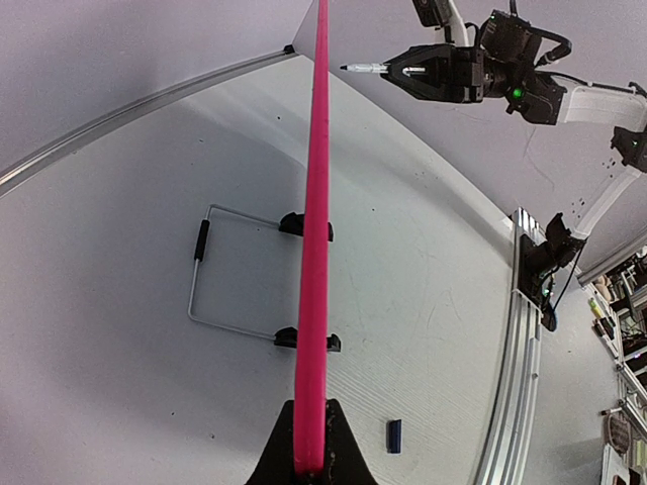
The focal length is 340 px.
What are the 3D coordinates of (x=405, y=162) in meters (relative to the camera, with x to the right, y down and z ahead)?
(0.193, -0.158, 0.700)

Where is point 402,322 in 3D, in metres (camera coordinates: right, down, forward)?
(0.122, 0.119, 0.455)

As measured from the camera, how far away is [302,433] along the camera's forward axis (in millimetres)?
62

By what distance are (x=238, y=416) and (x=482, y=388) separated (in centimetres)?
36.4

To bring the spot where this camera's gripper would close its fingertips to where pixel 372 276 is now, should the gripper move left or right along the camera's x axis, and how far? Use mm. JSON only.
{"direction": "right", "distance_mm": 81}

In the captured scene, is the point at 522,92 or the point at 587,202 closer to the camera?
the point at 522,92

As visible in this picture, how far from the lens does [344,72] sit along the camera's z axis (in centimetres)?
82.2

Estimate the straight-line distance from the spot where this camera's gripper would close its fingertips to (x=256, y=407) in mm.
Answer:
260

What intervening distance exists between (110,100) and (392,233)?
1.659ft

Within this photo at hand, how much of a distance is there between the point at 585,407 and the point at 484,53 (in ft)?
2.378

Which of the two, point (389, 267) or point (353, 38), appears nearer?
point (389, 267)

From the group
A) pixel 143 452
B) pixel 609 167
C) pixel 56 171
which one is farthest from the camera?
pixel 609 167

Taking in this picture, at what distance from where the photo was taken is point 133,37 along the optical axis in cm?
40.6

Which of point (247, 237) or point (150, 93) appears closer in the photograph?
point (247, 237)

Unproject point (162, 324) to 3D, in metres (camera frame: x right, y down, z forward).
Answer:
(-0.157, 0.091, 0.323)

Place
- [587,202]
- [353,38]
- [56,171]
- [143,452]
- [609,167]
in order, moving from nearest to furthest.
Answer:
[143,452]
[56,171]
[609,167]
[587,202]
[353,38]

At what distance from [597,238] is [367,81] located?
75.6cm

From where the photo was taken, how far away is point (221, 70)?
2.127 feet

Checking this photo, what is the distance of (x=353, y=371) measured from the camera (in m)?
0.383

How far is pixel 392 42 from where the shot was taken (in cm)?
72.2

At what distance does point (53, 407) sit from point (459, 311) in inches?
21.92

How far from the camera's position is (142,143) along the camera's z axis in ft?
1.445

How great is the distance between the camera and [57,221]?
12.77 inches

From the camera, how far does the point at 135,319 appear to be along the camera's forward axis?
313mm

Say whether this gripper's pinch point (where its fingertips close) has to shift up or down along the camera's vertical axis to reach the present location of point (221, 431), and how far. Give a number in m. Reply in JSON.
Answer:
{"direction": "down", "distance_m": 0.136}

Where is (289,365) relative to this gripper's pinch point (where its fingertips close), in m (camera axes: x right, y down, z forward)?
(-0.028, 0.088, 0.264)

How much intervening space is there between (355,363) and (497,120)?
655 mm
